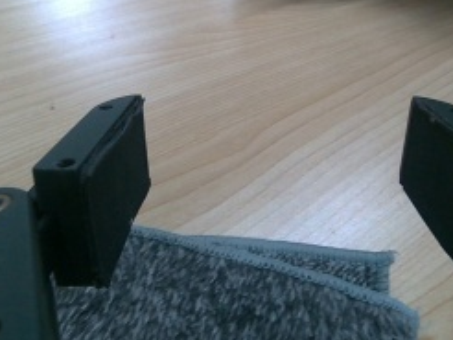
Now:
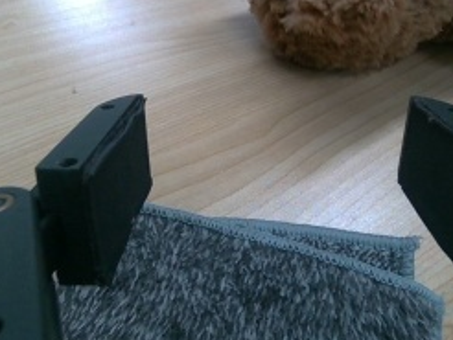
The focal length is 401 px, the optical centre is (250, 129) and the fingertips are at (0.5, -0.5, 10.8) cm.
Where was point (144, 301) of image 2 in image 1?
[118, 325]
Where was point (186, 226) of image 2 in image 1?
[162, 245]
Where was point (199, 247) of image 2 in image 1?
[175, 266]
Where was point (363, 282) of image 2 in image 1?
[338, 298]
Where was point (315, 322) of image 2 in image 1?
out of view
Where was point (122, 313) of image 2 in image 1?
[96, 337]
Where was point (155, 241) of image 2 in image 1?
[131, 262]
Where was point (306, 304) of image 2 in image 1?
[282, 322]
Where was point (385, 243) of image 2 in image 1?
[361, 258]
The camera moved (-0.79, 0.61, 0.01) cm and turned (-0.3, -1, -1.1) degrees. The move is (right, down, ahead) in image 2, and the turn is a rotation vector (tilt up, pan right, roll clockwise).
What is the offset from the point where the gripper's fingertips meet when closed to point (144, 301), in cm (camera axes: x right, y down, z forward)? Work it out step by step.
In image 1: (118, 325)
Lens distortion: small
Without the rotation = (118, 325) rotated by (0.3, 1, 1.1) degrees = (122, 319)
Disparity in x = 122 − 144 = -22 px
Pixels from centre = 122 − 250 = -128 px
Depth = (focal length × move right − pixels from centre × move ahead) / disparity = (401 × (-0.79) − (-128) × 0.01) / (-22) = (-316.79 − (-1.28)) / (-22) = -315.51 / (-22) = 14.3 cm
Right of the camera = (x − centre x) × depth / focal length = (144 − 250) × 14.3 / 401 = -3.8 cm
Down from the camera = (y − centre y) × depth / focal length = (301 − 129) × 14.3 / 401 = 6.1 cm
From the fingertips = (right, down, depth) − fingertips = (-3.8, 6.1, 14.3) − (0.5, -0.5, 10.8) = (-4.3, 6.6, 3.5) cm
Would closing now pinch that exact spot? no
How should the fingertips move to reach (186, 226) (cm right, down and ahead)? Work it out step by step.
In image 1: (162, 245)
Lens distortion: small
Without the rotation = (162, 245) rotated by (0.3, 1, 1.1) degrees = (167, 241)
Disparity in x = 167 − 186 = -19 px
Pixels from centre = 167 − 250 = -83 px
Depth = (focal length × move right − pixels from centre × move ahead) / disparity = (401 × (-0.79) − (-83) × 0.01) / (-19) = (-316.79 − (-0.83)) / (-19) = -315.96 / (-19) = 16.6 cm
Right of the camera = (x − centre x) × depth / focal length = (186 − 250) × 16.6 / 401 = -2.6 cm
Down from the camera = (y − centre y) × depth / focal length = (226 − 129) × 16.6 / 401 = 4.0 cm
From the fingertips = (right, down, depth) − fingertips = (-2.6, 4.0, 16.6) − (0.5, -0.5, 10.8) = (-3.1, 4.5, 5.8) cm
Would closing now pinch that exact spot? no
